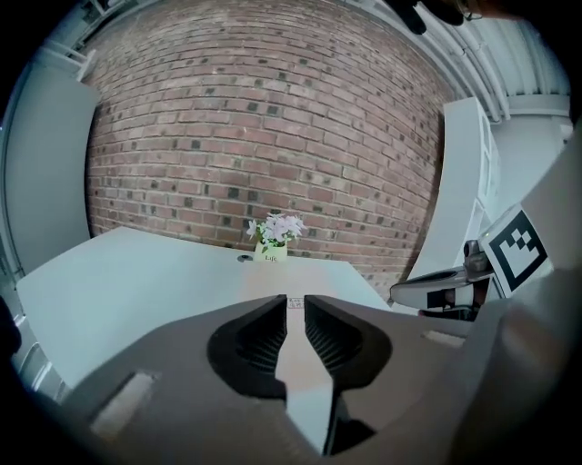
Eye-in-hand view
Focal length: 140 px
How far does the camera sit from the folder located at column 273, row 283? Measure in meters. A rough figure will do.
0.35 m
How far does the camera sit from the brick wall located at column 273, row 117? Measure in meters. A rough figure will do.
0.43 m
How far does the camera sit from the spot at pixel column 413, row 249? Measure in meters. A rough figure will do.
0.77 m
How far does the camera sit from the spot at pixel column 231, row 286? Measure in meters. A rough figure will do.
0.35 m
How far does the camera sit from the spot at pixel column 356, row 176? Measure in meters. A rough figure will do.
0.55 m
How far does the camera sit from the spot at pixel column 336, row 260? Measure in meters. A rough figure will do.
0.67 m
